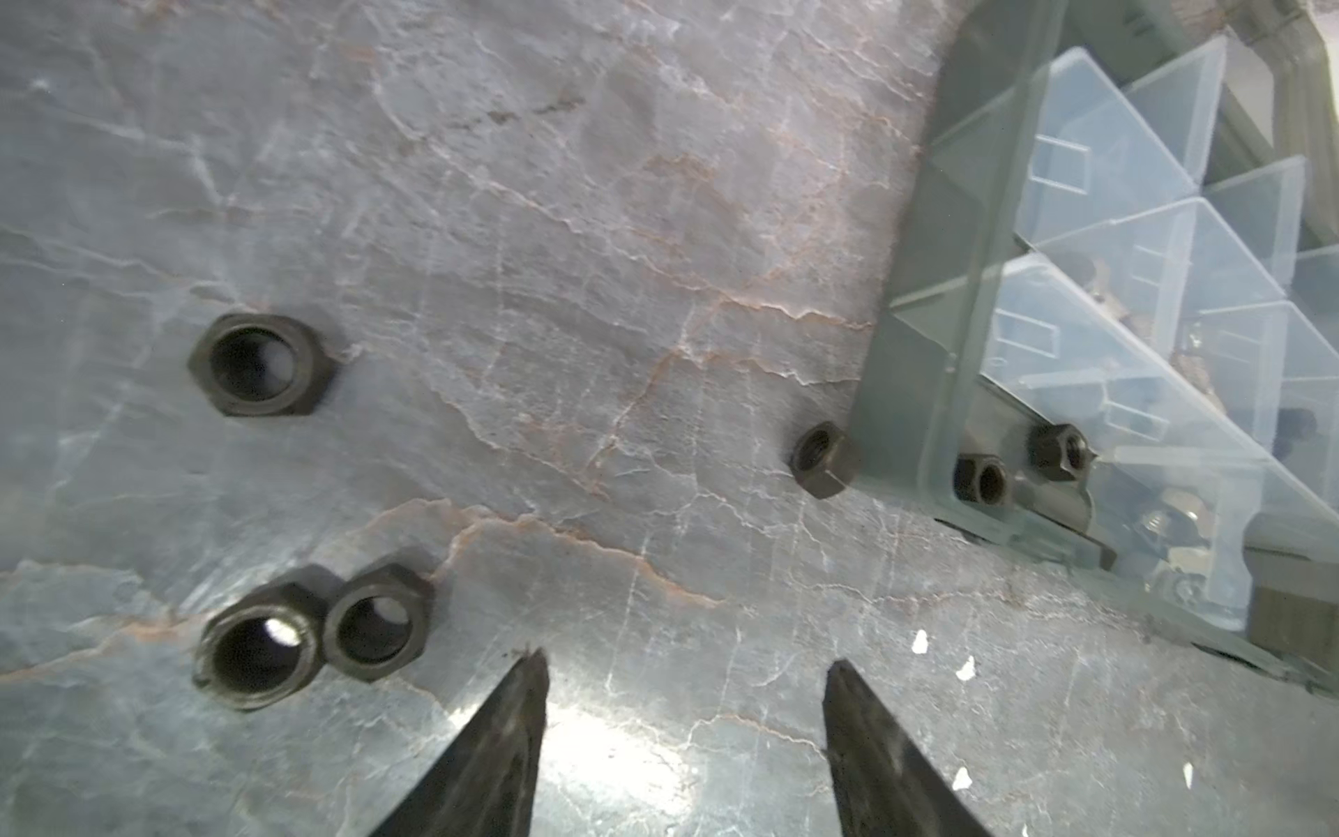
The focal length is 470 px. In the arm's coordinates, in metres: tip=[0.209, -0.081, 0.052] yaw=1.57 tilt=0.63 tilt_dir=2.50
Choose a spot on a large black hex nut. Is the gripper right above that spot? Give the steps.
Large black hex nut: pixel (825, 457)
Going straight down, the gripper lands at: (614, 600)
Gap right in the picture ≈ 0.062 m
Gap up in the picture ≈ 0.039 m
Picture right, in the arm's axes = (cos(yaw), sin(yaw)) = (cos(1.57), sin(1.57)) = (0.001, 1.000)
Picture up, in the arm's axes = (-sin(yaw), cos(yaw)) = (-1.000, 0.001)
Move = gap right × picture right + gap up × picture up = 0.062 × (0.001, 1.000) + 0.039 × (-1.000, 0.001) = (-0.039, 0.062) m
Goal = tip + move = (0.209, -0.081) + (-0.039, 0.062) = (0.170, -0.019) m
Distance to move = √((-0.039)² + 0.062²) = 0.073 m
Lined up (within 0.02 m)? 0.073 ≥ 0.02, so no
